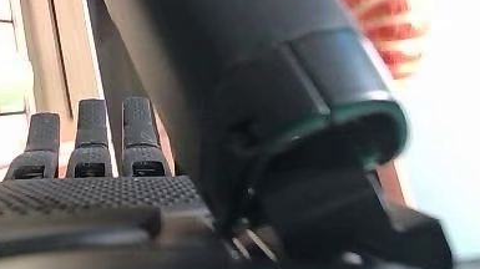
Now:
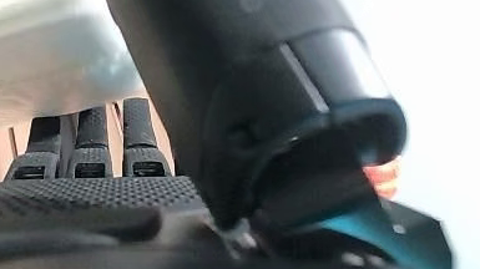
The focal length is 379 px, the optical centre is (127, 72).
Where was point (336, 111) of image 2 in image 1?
on the gripper
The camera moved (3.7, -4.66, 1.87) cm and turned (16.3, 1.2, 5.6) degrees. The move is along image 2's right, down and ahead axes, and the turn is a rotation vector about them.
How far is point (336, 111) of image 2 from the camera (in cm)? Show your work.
In image 1: it moves with the camera, so can't triangulate
Depth by eye ≈ 5.2 cm
